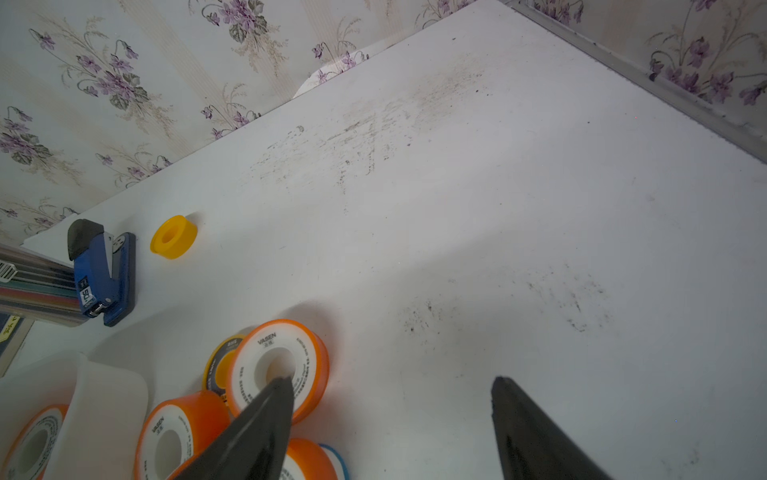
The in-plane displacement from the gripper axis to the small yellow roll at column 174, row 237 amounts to 28.3 centimetres to the left and 6.9 centimetres down.
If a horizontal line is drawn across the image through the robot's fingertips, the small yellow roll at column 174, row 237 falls above it.
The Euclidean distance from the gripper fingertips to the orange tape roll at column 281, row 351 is 15.0 centimetres.
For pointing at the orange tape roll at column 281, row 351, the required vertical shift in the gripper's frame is down.
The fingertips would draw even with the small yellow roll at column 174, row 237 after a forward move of 25.3 centimetres.
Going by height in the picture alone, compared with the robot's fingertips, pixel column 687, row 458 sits lower.
